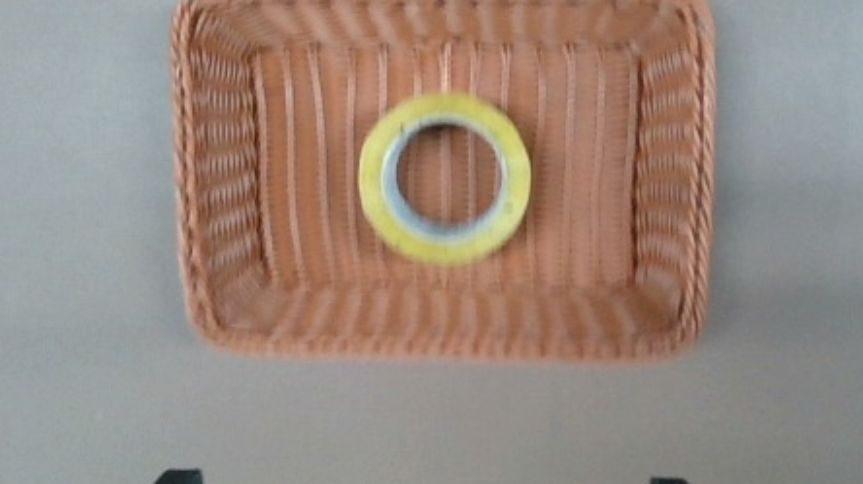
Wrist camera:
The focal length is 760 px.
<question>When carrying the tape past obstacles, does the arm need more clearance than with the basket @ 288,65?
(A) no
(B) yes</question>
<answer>A</answer>
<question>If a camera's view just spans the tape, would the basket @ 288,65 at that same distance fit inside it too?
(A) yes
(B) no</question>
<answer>B</answer>
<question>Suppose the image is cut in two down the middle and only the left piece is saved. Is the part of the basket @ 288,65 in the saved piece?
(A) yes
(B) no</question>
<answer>A</answer>
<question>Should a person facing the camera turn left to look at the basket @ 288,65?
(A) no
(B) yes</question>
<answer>A</answer>
